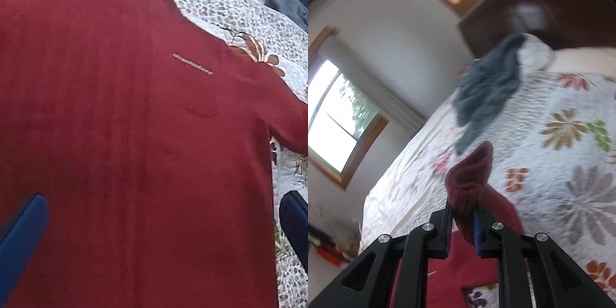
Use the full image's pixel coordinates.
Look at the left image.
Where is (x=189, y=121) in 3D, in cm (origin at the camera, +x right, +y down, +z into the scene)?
(5.0, -4.5, 39.6)

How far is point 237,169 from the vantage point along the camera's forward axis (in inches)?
16.41

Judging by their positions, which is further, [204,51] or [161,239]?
[204,51]

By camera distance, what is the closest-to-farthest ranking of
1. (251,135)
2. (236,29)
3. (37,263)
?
(37,263)
(251,135)
(236,29)

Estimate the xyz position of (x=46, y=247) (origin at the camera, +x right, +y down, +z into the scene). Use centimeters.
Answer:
(-10.3, 9.2, 24.8)

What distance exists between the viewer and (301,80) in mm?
645

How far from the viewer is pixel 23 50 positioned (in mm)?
284

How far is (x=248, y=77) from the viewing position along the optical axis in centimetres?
50.8

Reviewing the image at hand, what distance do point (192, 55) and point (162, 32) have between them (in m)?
0.06

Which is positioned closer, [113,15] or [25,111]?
[25,111]

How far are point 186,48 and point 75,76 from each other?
8.62 inches

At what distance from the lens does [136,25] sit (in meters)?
0.40

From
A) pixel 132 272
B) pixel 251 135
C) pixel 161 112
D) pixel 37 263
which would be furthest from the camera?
pixel 251 135

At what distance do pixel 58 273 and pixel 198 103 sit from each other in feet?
1.00

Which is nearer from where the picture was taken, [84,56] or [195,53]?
[84,56]

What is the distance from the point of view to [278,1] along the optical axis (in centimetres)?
69.2

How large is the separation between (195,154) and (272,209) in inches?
6.72

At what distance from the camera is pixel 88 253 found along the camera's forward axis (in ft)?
0.89

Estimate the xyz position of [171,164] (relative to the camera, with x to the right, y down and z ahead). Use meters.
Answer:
(0.022, 0.014, 0.357)

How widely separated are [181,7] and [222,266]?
1.559 ft

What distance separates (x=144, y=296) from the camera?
28.7 centimetres

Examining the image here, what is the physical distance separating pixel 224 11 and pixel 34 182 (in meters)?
0.55

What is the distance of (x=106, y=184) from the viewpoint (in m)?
0.30
